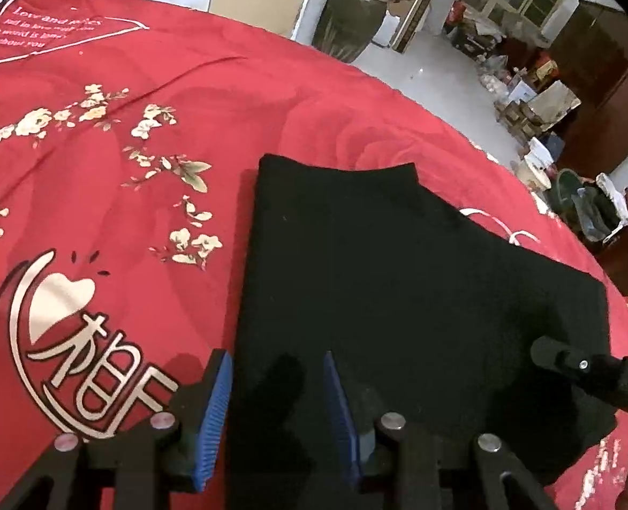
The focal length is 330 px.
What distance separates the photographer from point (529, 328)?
0.21 meters

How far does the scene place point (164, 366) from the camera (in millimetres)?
128

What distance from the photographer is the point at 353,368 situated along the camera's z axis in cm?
14.9

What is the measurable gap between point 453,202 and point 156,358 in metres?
0.25

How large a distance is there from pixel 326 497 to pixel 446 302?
0.423ft

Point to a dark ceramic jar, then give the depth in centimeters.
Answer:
(346,27), 149.8 centimeters

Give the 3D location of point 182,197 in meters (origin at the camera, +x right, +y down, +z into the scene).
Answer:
(-0.073, -0.033, 0.172)

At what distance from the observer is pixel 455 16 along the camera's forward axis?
3371 mm

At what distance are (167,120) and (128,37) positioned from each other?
162 mm

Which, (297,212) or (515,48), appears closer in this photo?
(297,212)

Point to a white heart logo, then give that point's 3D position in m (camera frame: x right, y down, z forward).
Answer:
[58,302], at (-0.119, 0.021, 0.119)

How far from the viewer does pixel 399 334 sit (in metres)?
0.17

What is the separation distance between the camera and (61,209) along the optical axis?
140mm

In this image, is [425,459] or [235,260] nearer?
[425,459]

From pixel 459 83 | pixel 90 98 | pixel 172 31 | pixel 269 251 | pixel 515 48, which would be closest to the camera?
pixel 269 251

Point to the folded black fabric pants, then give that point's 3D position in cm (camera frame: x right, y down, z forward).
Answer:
(398, 310), at (4.6, 2.9, 17.3)

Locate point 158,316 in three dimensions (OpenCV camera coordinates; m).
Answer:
(-0.071, 0.028, 0.138)

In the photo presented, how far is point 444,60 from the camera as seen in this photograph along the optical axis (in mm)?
2752

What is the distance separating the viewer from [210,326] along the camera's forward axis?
145mm

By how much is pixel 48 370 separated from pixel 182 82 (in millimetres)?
224
